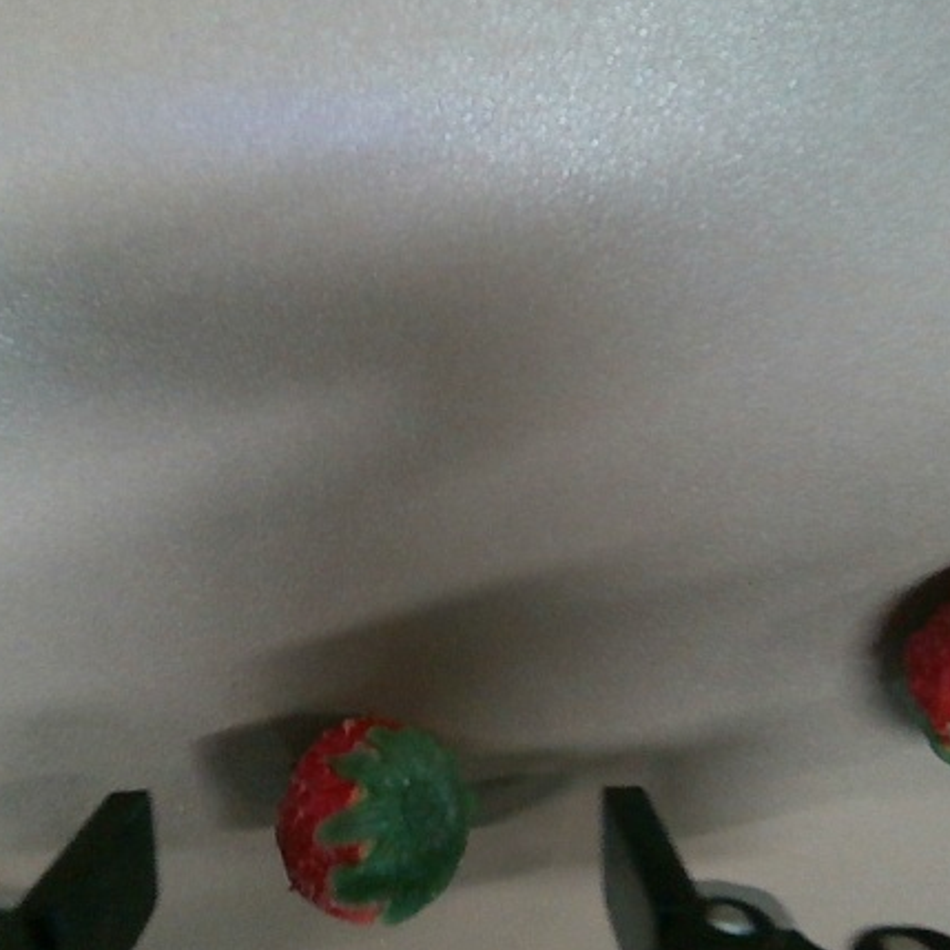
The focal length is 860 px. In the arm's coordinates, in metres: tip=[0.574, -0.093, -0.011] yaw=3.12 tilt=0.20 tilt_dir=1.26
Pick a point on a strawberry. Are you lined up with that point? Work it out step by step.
Strawberry: pixel (373, 818)
Spot straight below the gripper: (378, 811)
Error right in the picture ≈ 0.003 m
Error up in the picture ≈ 0.017 m
Picture right, in the arm's axes = (cos(yaw), sin(yaw)) = (cos(3.12), sin(3.12)) = (-1.000, 0.022)
Picture up, in the arm's axes = (-sin(yaw), cos(yaw)) = (-0.022, -1.000)
Move = error right × picture right + error up × picture up = 0.003 × (-1.000, 0.022) + 0.017 × (-0.022, -1.000) = (-0.003, -0.017) m
New position = tip + move = (0.574, -0.093) + (-0.003, -0.017) = (0.571, -0.110) m
Length of the move = √((-0.003)² + (-0.017)²) = 0.017 m
Lined up (within 0.02 m)? 0.017 < 0.02, so yes
